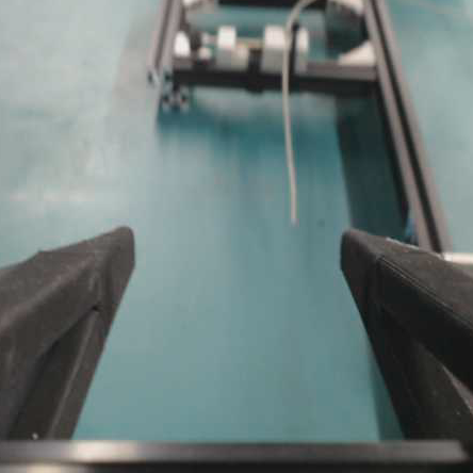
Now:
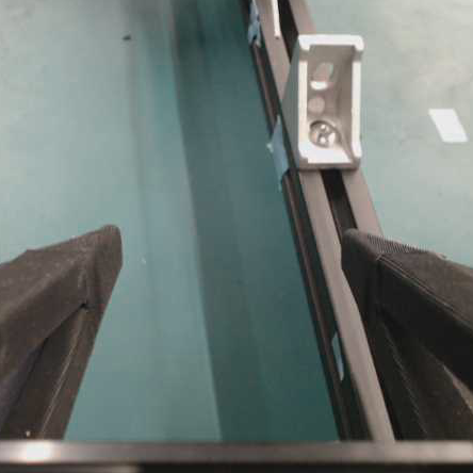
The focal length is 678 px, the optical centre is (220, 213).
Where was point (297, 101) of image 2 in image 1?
hidden
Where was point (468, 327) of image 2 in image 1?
on the gripper
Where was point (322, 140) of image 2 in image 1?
hidden
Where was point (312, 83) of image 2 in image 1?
hidden
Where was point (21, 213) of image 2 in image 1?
[263, 340]
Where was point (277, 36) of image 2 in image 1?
[425, 241]
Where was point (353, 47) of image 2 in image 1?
out of view
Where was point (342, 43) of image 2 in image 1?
[467, 262]
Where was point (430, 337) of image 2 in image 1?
on the gripper
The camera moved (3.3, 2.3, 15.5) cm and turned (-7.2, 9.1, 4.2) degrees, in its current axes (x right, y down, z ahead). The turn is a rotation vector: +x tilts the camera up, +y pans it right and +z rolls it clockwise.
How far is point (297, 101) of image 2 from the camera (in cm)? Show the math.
Match in image 1: hidden, so can't triangulate
Depth by eye ~ 19.8 cm
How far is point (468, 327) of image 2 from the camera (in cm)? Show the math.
Match in image 1: it moves with the camera, so can't triangulate
Depth by eye ~ 10.5 cm
